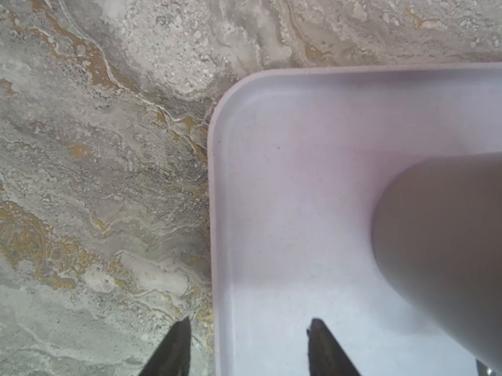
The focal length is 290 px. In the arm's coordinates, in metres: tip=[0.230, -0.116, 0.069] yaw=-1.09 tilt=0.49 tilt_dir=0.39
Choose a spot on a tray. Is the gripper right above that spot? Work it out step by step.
Tray: pixel (313, 136)
Where the gripper would land: (242, 276)
Offset right in the image ≈ 0.040 m
Offset up in the image ≈ 0.070 m
Image right, in the arm's axes = (cos(yaw), sin(yaw)) = (cos(-1.09), sin(-1.09)) = (0.462, -0.887)
Image up, in the arm's axes = (-sin(yaw), cos(yaw)) = (0.887, 0.462)
Move = offset right · image right + offset up · image up = 0.040 · (0.462, -0.887) + 0.070 · (0.887, 0.462) = (0.081, -0.003) m
Target = tip + move = (0.230, -0.116) + (0.081, -0.003) = (0.311, -0.119) m
Distance to move = √(0.081² + (-0.003)²) = 0.081 m
Lined up (within 0.02 m)? 0.081 ≥ 0.02, so no
